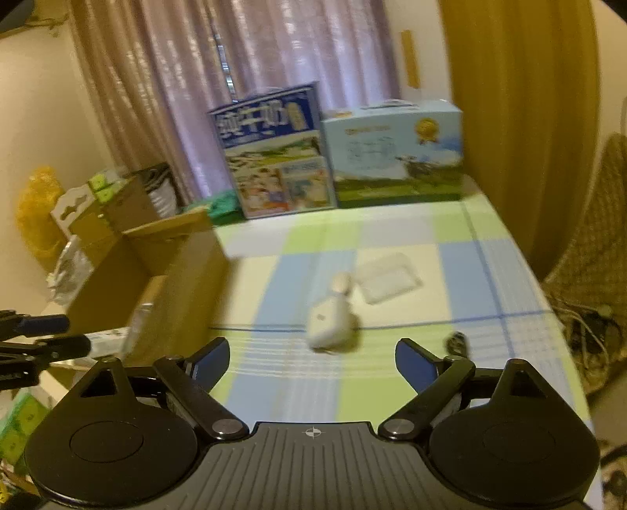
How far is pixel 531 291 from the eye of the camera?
1.156 feet

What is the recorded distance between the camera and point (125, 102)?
4.312 ft

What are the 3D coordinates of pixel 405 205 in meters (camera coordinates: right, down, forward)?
(0.195, -0.137, 0.588)

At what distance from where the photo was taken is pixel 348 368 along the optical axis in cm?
34.7

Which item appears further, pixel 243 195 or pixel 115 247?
pixel 243 195

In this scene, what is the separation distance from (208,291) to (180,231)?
5.49 inches

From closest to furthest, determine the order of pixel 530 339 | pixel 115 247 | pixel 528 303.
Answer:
pixel 530 339
pixel 528 303
pixel 115 247

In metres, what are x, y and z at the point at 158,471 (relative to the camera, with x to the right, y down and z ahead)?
(-0.028, 0.037, 0.039)

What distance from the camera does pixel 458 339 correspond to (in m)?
0.32

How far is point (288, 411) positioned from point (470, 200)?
543 millimetres

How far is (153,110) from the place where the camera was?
129.9cm

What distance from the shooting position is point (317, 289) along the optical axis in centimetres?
46.2

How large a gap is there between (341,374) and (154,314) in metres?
0.24

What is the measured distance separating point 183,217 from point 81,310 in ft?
0.83

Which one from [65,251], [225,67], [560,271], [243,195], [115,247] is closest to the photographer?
[115,247]

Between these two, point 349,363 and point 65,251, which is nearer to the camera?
point 349,363

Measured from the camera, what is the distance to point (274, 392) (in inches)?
13.41

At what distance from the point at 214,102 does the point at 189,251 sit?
4.260ft

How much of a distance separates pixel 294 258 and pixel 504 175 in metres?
0.60

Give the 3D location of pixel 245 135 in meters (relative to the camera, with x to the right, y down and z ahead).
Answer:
(-0.137, -0.275, 0.538)

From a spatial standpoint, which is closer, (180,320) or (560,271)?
(180,320)

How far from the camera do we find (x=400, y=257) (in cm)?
47.4

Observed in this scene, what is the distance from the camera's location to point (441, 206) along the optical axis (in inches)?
22.09
